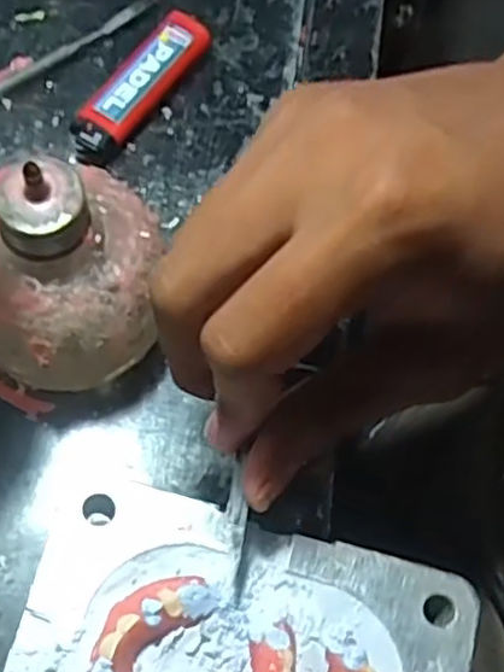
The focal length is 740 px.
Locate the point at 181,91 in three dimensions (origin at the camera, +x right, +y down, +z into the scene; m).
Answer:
(-0.034, -0.102, 0.360)

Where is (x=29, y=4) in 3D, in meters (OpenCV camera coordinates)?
(-0.104, -0.145, 0.371)

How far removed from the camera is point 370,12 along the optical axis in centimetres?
39.6

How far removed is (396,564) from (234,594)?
5.5 centimetres

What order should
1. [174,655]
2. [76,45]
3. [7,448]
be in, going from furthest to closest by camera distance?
[76,45] → [7,448] → [174,655]

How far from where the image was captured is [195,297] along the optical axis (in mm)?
201

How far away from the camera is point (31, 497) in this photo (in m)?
0.265

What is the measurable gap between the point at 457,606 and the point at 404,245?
0.125 meters

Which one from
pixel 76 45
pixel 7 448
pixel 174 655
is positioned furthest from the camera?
pixel 76 45

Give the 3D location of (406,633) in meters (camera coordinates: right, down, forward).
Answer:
(0.050, 0.095, 0.230)

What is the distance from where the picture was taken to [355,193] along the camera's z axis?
7.06 inches

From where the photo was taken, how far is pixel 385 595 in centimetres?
23.5

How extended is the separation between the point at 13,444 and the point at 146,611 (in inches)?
3.79

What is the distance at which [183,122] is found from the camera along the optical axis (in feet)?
1.158

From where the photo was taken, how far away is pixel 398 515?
0.341m

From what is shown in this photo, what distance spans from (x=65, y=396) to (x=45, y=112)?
0.445 ft

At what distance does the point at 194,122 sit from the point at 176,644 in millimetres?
231

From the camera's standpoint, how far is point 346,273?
180 millimetres

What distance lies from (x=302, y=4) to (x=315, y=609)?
11.16 inches

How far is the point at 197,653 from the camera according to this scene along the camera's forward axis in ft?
0.710

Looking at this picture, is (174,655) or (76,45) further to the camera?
(76,45)

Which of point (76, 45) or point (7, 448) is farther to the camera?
point (76, 45)
